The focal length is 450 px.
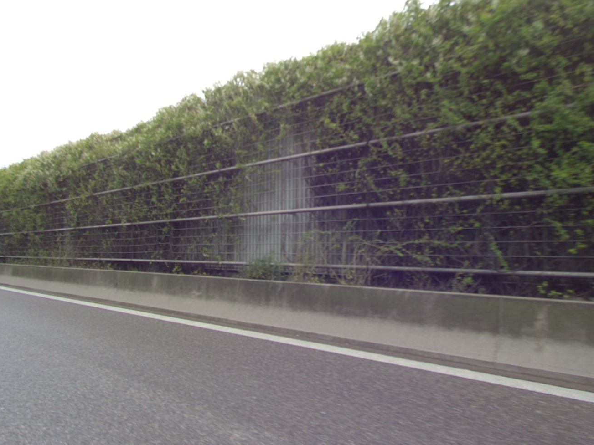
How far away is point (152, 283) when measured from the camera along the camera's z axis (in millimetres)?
10702

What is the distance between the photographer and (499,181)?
604cm

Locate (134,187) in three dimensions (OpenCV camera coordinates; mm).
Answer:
(-4484, -934, 12821)

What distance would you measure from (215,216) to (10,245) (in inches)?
595

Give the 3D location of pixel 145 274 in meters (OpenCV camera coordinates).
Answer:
(-3.63, 1.23, 11.08)

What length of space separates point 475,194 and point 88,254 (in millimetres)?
11996

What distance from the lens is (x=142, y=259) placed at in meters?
12.8

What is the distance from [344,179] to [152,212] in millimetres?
6492

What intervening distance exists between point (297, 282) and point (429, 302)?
2510mm

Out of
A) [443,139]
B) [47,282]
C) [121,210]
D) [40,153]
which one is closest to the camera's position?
[443,139]

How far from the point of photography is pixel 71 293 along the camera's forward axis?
13564 mm

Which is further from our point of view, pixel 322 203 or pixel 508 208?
pixel 322 203

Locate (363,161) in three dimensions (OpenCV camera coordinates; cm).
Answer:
(106, -94, 727)

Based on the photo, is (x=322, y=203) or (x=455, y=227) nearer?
(x=455, y=227)

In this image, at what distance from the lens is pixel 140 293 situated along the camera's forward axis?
1101 cm

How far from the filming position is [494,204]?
6115 mm

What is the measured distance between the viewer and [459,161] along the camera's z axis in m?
6.39

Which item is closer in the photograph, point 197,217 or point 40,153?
point 197,217

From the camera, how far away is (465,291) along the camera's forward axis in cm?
627

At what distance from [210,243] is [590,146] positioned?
801 cm

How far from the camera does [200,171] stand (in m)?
10.9

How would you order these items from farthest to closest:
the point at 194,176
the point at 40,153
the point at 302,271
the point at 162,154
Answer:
the point at 40,153 > the point at 162,154 > the point at 194,176 > the point at 302,271

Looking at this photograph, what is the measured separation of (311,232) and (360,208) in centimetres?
92
